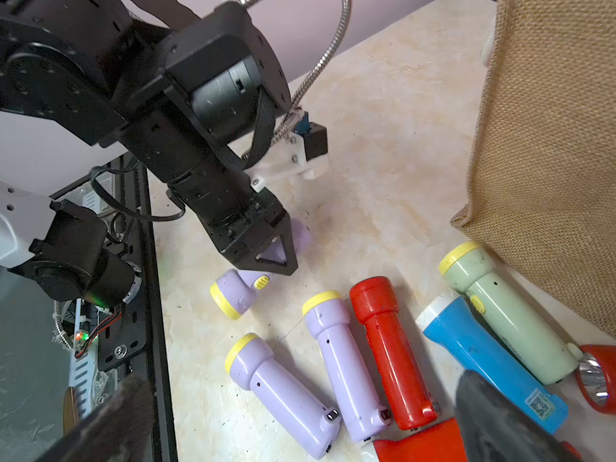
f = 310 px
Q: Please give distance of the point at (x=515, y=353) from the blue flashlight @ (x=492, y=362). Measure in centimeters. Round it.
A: ~3 cm
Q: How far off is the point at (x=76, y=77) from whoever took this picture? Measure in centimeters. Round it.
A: 17 cm, roughly.
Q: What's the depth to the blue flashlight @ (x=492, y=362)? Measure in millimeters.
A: It's roughly 266 mm from the lens.
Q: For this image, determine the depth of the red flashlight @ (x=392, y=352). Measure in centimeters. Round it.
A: That's 29 cm.
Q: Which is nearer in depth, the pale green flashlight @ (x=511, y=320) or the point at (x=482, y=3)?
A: The pale green flashlight @ (x=511, y=320) sits closer.
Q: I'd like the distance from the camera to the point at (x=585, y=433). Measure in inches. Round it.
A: I'd say 10 in.
